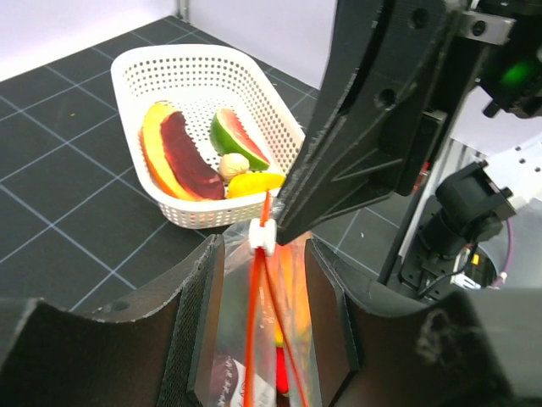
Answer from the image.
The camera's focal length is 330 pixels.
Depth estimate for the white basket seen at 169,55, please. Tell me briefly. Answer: The depth is 577 mm.
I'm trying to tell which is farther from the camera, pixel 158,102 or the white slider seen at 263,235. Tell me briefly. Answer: Pixel 158,102 is the farther one.
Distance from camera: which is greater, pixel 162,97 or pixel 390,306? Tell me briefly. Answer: Pixel 162,97 is the farther one.
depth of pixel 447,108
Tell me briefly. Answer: That's 165 mm.
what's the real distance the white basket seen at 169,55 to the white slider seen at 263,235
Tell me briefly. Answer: That's roughly 538 mm.
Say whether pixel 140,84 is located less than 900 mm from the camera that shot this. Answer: yes
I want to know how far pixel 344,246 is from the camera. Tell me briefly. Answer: I'd say 493 mm.
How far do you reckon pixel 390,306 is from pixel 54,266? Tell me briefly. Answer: They're about 433 mm apart.
